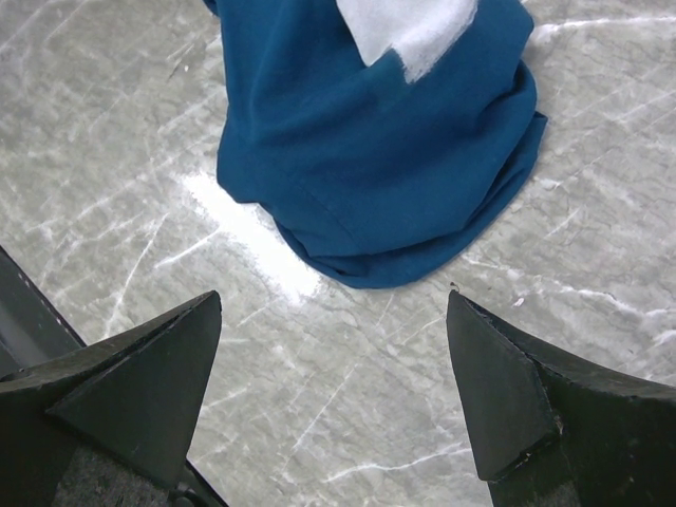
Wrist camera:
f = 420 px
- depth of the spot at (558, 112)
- 280 mm
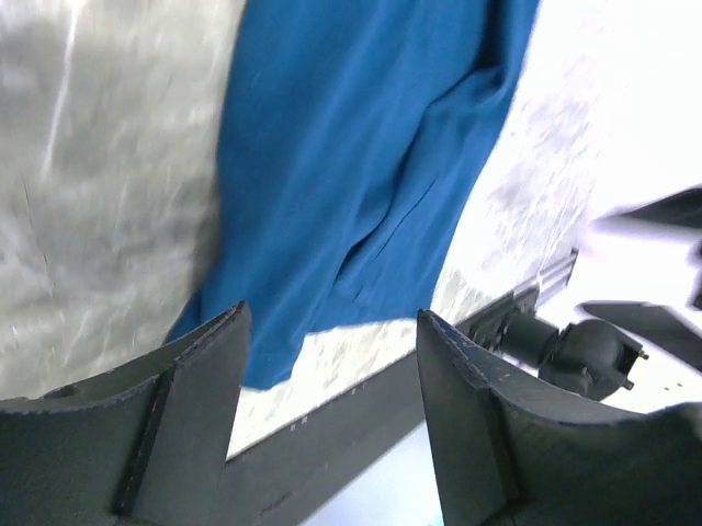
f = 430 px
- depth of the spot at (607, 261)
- 727 mm
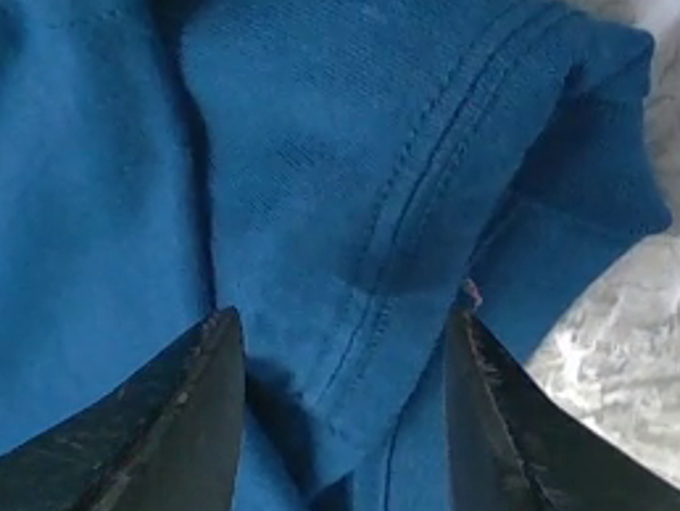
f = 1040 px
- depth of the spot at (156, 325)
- 185 mm
